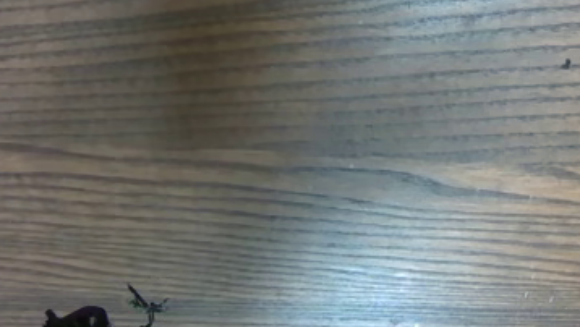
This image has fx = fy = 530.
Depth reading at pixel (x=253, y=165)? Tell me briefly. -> Approximately 22.3 cm.
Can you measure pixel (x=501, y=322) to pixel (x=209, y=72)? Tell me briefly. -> Looks like 17.4 cm.
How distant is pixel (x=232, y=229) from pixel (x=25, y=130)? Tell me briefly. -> Around 9.0 cm, point to point.
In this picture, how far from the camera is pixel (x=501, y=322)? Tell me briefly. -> 24.0 cm, roughly.
